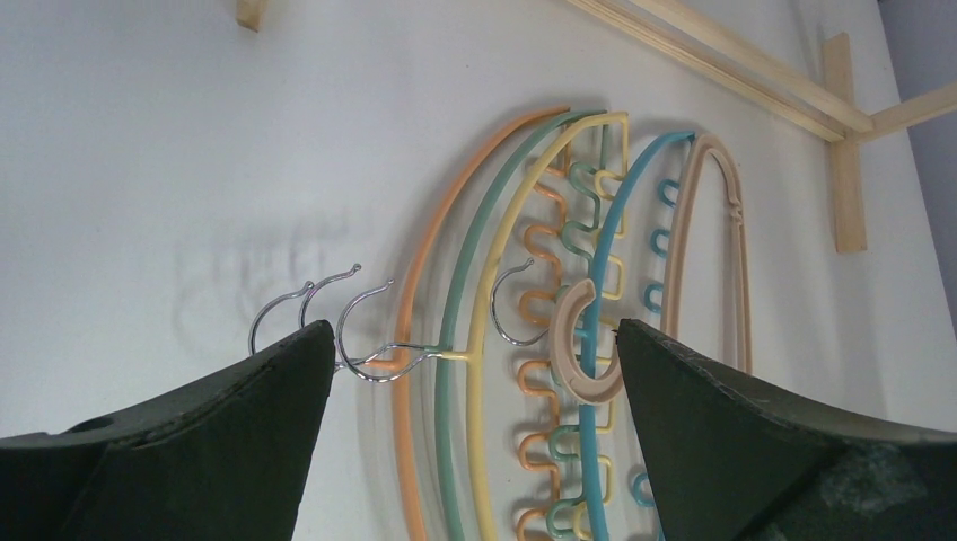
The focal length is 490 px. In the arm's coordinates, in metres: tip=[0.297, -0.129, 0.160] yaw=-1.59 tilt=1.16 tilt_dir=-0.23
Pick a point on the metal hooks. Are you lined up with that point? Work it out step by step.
Metal hooks: at (305, 310)
Where the gripper would land, going straight down: (367, 356)
Error right in the image ≈ -0.035 m
Error up in the image ≈ 0.024 m
Image right, in the arm's axes = (cos(yaw), sin(yaw)) = (cos(-1.59), sin(-1.59)) = (-0.019, -1.000)
Image up, in the arm's axes = (-sin(yaw), cos(yaw)) = (1.000, -0.019)
Move = error right · image right + error up · image up = -0.035 · (-0.019, -1.000) + 0.024 · (1.000, -0.019) = (0.025, 0.035) m
Target = tip + move = (0.297, -0.129) + (0.025, 0.035) = (0.322, -0.094) m
Length of the move = √(0.025² + 0.035²) = 0.043 m
Lined up (within 0.02 m)? 0.043 ≥ 0.02, so no
